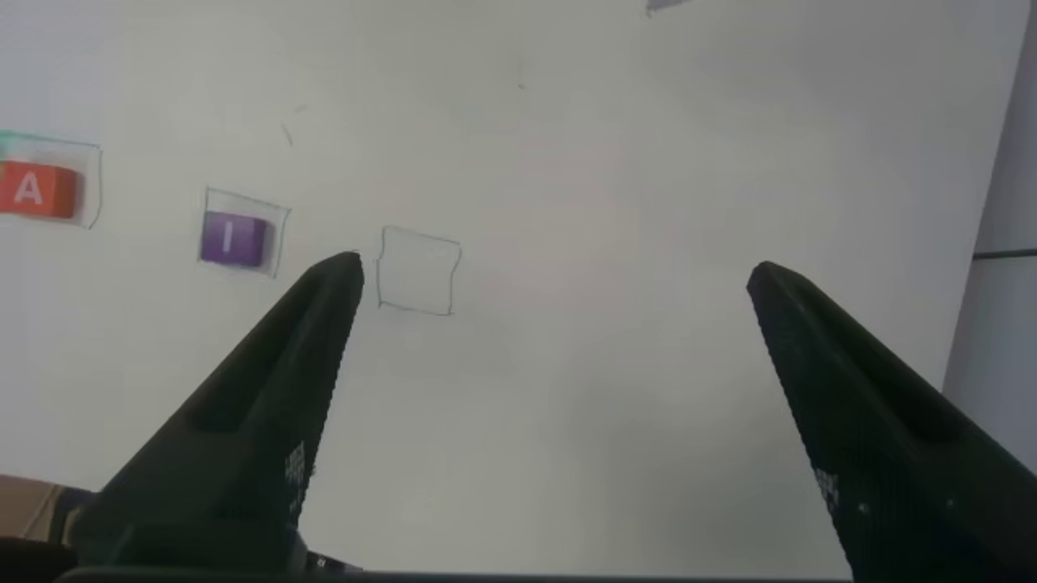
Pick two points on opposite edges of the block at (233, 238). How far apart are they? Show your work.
Physical size ≈ 2.9 cm
Edge pixels: (230, 264), (236, 216)
Size in pixels = √((236 − 230)² + (264 − 216)²) = 48 px
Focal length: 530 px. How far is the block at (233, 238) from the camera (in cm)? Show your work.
Depth = focal length × physical size ÷ size in pixels = 530 × 2.9 ÷ 48 = 32.0 cm
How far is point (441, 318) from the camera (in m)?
0.33
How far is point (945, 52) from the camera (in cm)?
34.3
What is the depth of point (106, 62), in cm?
31.5
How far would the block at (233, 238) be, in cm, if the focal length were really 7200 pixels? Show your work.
Depth = focal length × physical size ÷ size in pixels = 7200 × 2.9 ÷ 48 = 435.0 cm
